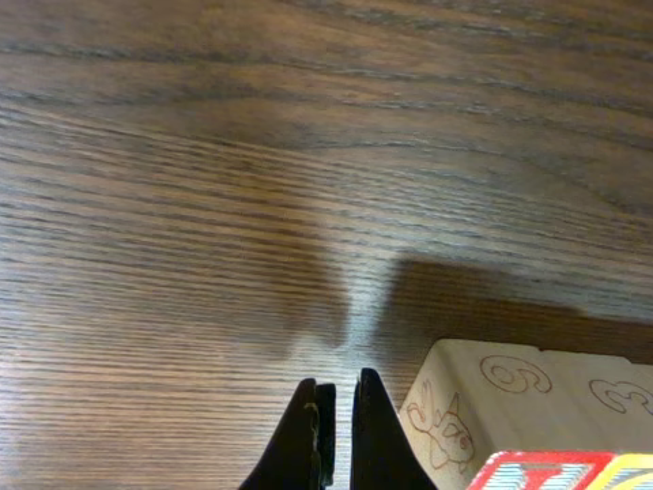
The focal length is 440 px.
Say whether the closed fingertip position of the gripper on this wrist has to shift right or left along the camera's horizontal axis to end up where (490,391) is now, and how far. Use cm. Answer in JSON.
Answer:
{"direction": "right", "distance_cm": 3.6}

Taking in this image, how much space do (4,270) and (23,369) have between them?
0.085ft

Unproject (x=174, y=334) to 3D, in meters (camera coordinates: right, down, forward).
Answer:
(-0.032, 0.019, 0.094)

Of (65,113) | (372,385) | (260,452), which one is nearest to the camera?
(65,113)

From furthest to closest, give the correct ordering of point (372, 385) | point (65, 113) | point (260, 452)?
point (260, 452) → point (372, 385) → point (65, 113)

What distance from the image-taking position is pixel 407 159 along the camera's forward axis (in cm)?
8.1

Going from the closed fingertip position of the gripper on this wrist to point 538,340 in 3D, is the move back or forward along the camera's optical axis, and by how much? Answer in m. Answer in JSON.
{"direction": "forward", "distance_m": 0.018}

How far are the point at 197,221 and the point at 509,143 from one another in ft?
0.195

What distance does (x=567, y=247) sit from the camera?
0.320 feet

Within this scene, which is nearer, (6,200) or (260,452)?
(6,200)

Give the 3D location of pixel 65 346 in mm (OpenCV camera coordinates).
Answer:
(-54, 21, 92)

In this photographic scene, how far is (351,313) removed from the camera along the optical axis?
9.8cm

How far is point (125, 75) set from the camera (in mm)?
67

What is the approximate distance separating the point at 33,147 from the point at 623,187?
111mm

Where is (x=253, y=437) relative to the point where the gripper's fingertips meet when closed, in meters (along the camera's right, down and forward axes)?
(-0.018, 0.017, 0.021)

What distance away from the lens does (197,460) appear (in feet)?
0.386

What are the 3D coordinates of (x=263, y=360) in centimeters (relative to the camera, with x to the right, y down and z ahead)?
(-1.5, 2.6, 10.2)

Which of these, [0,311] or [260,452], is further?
[260,452]

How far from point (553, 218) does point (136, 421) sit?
10.6 cm

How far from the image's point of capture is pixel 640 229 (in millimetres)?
98

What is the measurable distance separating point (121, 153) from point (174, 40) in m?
0.020

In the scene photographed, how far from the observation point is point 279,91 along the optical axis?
7.1 centimetres

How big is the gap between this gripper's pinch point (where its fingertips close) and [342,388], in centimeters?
1.7

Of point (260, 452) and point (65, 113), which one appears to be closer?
point (65, 113)

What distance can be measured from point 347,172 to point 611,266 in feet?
0.227

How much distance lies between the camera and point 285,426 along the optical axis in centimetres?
7.3

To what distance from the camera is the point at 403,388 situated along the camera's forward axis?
11.5cm
